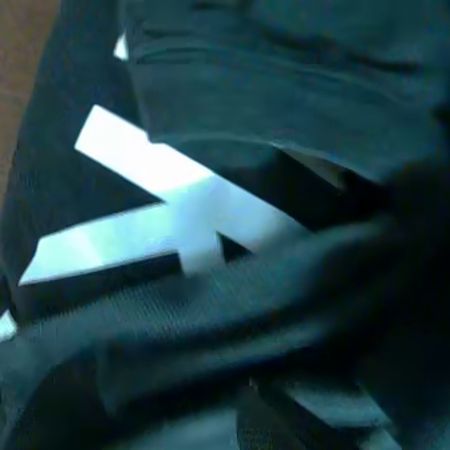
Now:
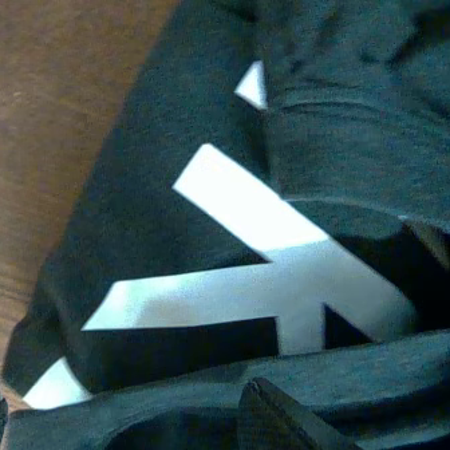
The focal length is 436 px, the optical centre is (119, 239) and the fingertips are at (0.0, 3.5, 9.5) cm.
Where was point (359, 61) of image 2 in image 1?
[192, 9]
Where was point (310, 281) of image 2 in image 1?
[202, 214]
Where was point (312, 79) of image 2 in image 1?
[150, 31]
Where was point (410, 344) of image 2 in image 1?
[279, 257]
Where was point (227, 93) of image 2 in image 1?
[105, 57]
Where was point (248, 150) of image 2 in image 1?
[129, 105]
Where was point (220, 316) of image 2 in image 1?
[129, 255]
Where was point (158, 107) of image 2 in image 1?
[55, 79]
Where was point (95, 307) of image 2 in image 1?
[27, 263]
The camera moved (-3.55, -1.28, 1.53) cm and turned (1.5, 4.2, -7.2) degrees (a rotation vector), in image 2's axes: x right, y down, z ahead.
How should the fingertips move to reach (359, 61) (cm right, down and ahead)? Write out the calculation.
In image 1: (192, 9)
Lens distortion: small
Corrected for the turn = (192, 9) rotated by (-1.5, -4.2, 7.2) degrees = (186, 35)
Parallax in x = 186 − 359 = -173 px
Pixels from centre = 186 − 119 = 67 px
Depth = (focal length × move right − pixels from centre × move ahead) ÷ parallax = (436 × (-3.55) − 67 × 1.53) ÷ (-173) = (-1547.8 − 102.51) ÷ (-173) = -1650.31 ÷ (-173) = 9.5 cm
Right of the camera = (x − centre x) × depth ÷ focal length = (359 − 119) × 9.5 ÷ 436 = 5.2 cm
Down from the camera = (y − centre y) × depth ÷ focal length = (61 − 239) × 9.5 ÷ 436 = -3.9 cm
Offset = (right, down, depth) − fingertips = (5.2, -3.9, 9.5) − (0.0, 3.5, 9.5) = (5.2, -7.4, 0.0) cm
Is that point where the fingertips would close? no
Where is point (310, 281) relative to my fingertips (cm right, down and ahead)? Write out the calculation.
In image 1: (202, 214)
Lens distortion: small
Corrected for the turn = (202, 214) rotated by (-1.5, -4.2, 7.2) degrees = (171, 234)
Parallax in x = 171 − 310 = -139 px
Pixels from centre = 171 − 119 = 52 px
Depth = (focal length × move right − pixels from centre × move ahead) ÷ parallax = (436 × (-3.55) − 52 × 1.53) ÷ (-139) = (-1547.8 − 79.56) ÷ (-139) = -1627.36 ÷ (-139) = 11.7 cm
Right of the camera = (x − centre x) × depth ÷ focal length = (310 − 119) × 11.7 ÷ 436 = 5.1 cm
Down from the camera = (y − centre y) × depth ÷ focal length = (281 − 239) × 11.7 ÷ 436 = 1.1 cm
Offset = (right, down, depth) − fingertips = (5.1, 1.1, 11.7) − (0.0, 3.5, 9.5) = (5.1, -2.4, 2.2) cm
Is that point where the fingertips would close? no
